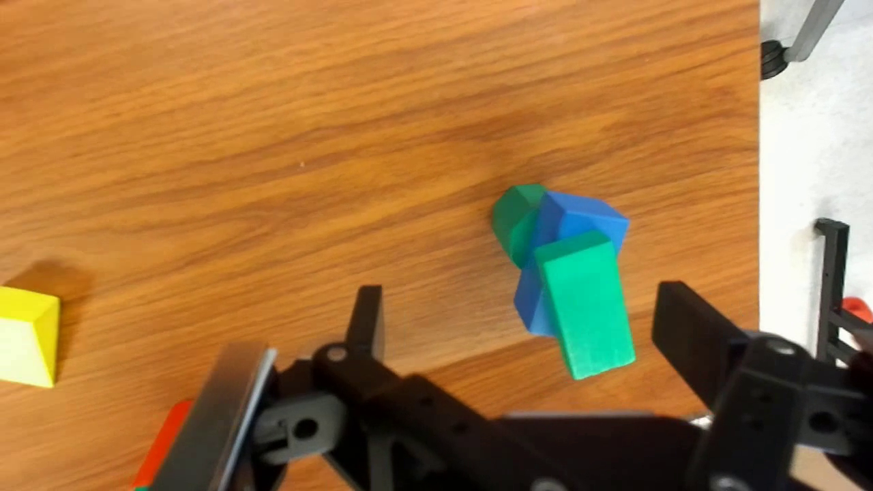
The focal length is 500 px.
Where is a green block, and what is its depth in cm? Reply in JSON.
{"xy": [577, 263], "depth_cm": 19.9}
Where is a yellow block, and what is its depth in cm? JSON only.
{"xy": [28, 309], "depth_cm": 25.4}
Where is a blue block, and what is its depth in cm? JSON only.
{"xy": [574, 215], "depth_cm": 20.7}
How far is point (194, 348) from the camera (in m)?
0.289
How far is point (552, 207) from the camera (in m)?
0.219
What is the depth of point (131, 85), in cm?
23.2
